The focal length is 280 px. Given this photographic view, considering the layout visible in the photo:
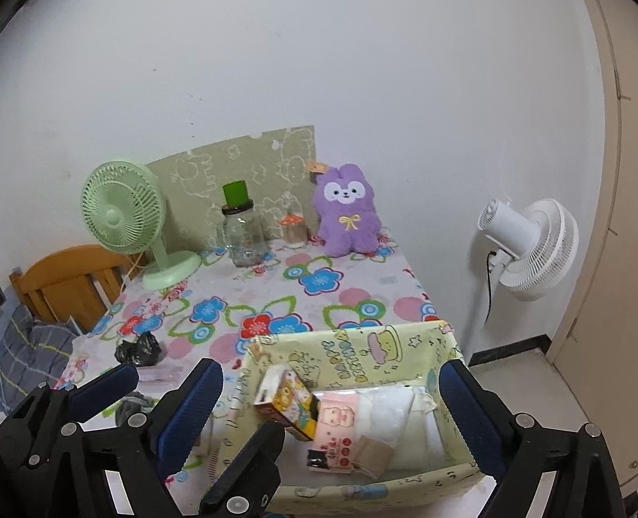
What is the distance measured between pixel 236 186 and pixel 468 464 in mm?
582

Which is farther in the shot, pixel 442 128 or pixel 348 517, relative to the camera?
pixel 442 128

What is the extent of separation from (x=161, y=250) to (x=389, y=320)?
1.837ft

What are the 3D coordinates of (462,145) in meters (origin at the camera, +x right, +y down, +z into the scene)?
(0.381, -0.317, 0.631)

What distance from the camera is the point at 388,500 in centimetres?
12.9

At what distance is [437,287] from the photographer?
2.730 ft

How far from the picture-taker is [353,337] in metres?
0.25

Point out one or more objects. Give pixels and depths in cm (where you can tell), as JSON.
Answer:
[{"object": "glass jar", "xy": [241, 238]}, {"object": "yellow paper-wrapped box", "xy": [355, 345], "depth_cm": 25.7}, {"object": "table", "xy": [332, 300], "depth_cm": 46.4}, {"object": "pink tissue pack", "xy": [335, 431], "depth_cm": 23.5}, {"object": "rabbit toy", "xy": [348, 211], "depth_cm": 58.6}]

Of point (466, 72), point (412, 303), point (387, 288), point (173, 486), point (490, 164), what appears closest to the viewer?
point (173, 486)

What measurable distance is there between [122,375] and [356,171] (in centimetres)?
61.9

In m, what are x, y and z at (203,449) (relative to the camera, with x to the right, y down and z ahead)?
(-0.136, 0.211, 0.239)

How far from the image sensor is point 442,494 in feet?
0.45

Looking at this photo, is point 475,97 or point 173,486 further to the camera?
point 475,97

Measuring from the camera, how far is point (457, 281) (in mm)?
825

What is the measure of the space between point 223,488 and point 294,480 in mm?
199

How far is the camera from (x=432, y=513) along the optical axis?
15.1cm

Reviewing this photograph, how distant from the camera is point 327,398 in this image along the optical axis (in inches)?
10.77

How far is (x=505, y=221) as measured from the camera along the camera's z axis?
0.55 meters
